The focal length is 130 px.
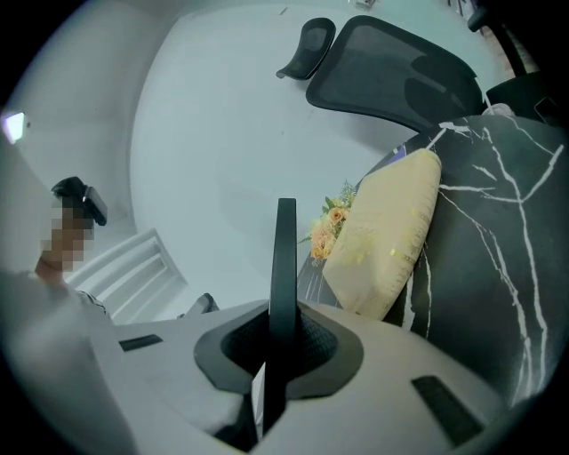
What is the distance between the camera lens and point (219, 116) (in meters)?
0.535

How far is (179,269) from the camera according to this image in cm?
116.9

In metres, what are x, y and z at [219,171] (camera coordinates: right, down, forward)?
(-0.366, -0.319, 0.661)

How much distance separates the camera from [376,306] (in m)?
0.115

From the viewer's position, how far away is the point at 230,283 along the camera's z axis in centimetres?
102.2

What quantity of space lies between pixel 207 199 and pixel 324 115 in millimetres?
765

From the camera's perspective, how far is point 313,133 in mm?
504

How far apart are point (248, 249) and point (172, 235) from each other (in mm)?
777

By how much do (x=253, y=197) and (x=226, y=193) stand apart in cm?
17.2

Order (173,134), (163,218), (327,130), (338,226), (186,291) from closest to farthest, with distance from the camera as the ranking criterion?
1. (338,226)
2. (327,130)
3. (173,134)
4. (163,218)
5. (186,291)

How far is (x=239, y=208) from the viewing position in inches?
28.46

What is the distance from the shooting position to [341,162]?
1.730 ft

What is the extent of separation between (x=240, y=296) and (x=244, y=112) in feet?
4.242

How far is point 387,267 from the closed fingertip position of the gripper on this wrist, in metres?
0.113

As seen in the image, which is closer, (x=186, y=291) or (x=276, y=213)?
(x=276, y=213)

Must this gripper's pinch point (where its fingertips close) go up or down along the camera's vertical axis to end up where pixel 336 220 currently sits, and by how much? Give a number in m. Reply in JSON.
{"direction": "up", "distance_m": 0.076}

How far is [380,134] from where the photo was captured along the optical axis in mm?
437

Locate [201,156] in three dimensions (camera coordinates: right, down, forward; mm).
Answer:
(-485, -420, 642)

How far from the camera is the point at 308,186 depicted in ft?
1.975

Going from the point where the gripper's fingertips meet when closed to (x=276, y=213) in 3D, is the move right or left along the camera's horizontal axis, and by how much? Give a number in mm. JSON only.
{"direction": "left", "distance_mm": 43}

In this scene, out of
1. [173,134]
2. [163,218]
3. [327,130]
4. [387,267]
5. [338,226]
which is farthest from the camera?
[163,218]

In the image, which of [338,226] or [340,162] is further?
[340,162]

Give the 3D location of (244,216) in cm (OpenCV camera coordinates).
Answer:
(-23.0, -7.6, 73.6)

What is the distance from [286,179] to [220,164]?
378mm

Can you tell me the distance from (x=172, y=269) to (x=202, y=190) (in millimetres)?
1133

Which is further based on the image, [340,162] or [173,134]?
[173,134]

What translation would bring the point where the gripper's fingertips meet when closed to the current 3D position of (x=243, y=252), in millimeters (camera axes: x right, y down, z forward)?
(-271, 98, 743)
